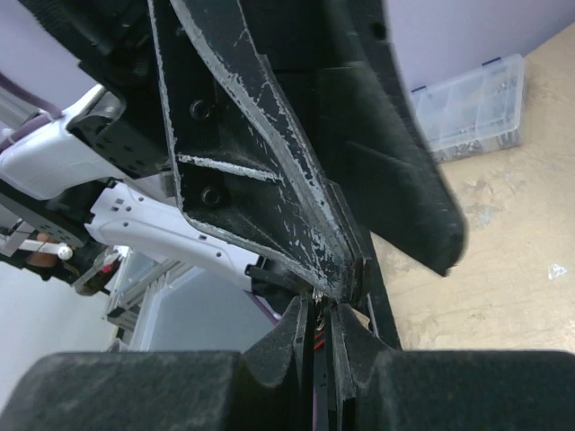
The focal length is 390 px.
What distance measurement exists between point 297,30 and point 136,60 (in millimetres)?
132

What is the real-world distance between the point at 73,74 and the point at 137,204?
0.955 feet

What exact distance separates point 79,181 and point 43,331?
245.3 cm

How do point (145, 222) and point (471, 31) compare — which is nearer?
point (145, 222)

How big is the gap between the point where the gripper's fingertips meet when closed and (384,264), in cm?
39.1

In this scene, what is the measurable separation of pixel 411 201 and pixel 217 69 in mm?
66

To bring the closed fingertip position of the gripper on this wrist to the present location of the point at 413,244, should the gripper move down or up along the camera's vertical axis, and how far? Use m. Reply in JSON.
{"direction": "up", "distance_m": 0.020}

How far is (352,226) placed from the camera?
9.2 centimetres

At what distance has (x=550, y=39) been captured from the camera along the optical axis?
0.555 meters

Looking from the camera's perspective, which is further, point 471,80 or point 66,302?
point 66,302

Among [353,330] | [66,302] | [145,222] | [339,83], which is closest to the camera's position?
[353,330]

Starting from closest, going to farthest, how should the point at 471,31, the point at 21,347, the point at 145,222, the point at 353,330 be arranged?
the point at 353,330 < the point at 145,222 < the point at 471,31 < the point at 21,347

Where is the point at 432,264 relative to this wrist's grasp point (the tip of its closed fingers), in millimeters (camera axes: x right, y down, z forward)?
(26, -15, -45)

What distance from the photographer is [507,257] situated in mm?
398

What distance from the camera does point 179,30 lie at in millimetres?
129

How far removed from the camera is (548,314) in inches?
13.33

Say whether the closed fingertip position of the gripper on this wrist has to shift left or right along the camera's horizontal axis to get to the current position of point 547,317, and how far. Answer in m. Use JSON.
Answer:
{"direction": "right", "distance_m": 0.229}

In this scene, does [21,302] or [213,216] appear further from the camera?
[21,302]

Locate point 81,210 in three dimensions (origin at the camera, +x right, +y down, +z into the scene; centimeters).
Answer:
(-22.4, -0.5, 45.0)

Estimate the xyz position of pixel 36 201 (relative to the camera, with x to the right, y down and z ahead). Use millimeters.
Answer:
(-261, -14, 433)

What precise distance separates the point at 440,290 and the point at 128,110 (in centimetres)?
36.6

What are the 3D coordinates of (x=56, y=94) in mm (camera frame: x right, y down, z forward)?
(-354, -186, 636)

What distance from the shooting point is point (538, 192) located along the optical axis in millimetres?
414

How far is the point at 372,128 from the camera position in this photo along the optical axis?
0.115m

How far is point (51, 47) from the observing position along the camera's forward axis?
23.13 inches

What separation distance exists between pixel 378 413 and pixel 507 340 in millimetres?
395

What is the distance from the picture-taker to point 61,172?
1.247ft
